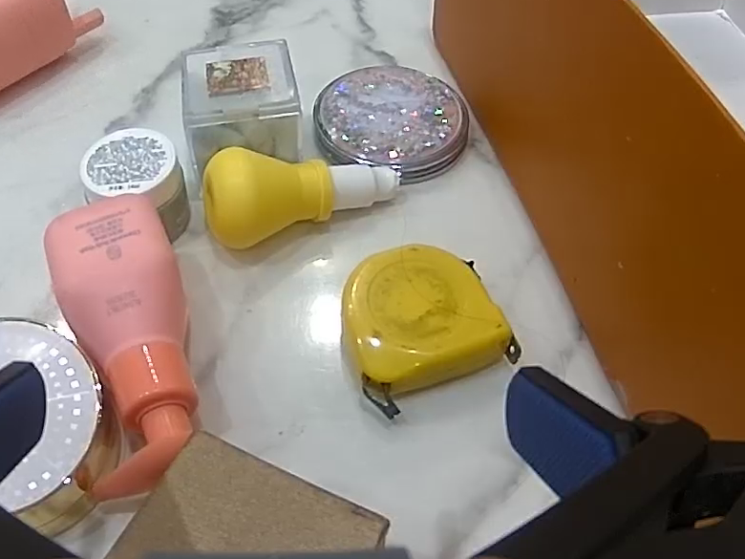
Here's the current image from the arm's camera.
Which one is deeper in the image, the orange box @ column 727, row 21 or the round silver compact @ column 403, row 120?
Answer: orange box
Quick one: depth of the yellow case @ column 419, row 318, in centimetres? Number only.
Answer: 23.8
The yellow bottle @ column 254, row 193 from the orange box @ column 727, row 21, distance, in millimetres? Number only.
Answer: 345
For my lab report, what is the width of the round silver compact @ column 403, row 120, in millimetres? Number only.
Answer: 72
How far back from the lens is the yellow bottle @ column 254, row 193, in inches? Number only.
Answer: 10.4
